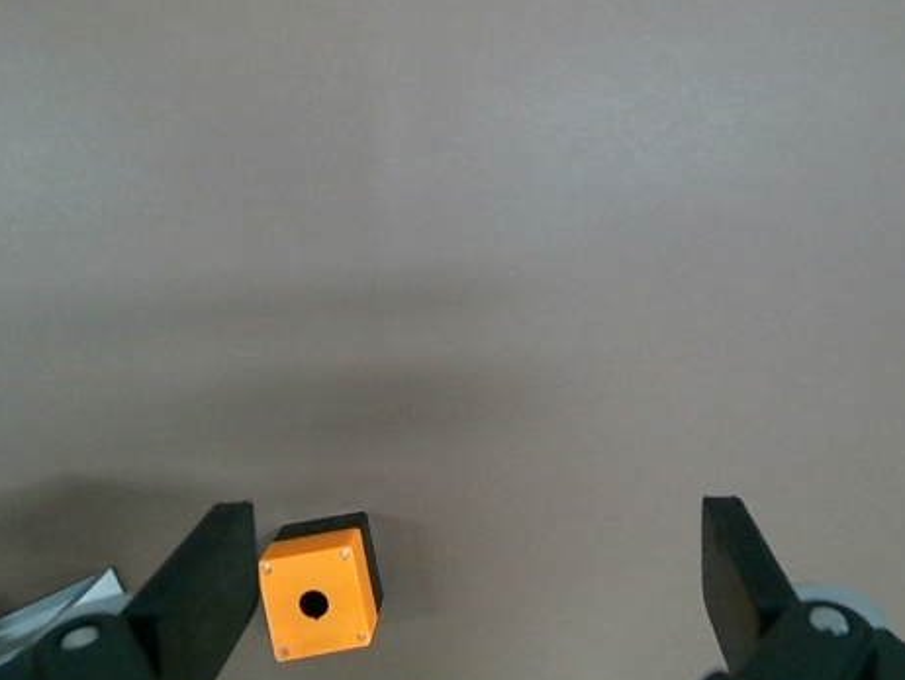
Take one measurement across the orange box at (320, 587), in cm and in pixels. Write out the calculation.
Actual size ≈ 9.6 cm
Edge pixels: (308, 521), (332, 650)
Apparent size = √((332 - 308)² + (650 - 521)²) = 131 px
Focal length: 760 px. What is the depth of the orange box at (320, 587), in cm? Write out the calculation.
Distance = focal length · actual size / apparent size = 760 · 9.6 / 131 = 55.7 cm
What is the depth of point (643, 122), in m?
0.601
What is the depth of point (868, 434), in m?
0.622
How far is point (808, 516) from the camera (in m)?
0.626
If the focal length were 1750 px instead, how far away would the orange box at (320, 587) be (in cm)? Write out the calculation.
Distance = focal length · actual size / apparent size = 1750 · 9.6 / 131 = 128.2 cm
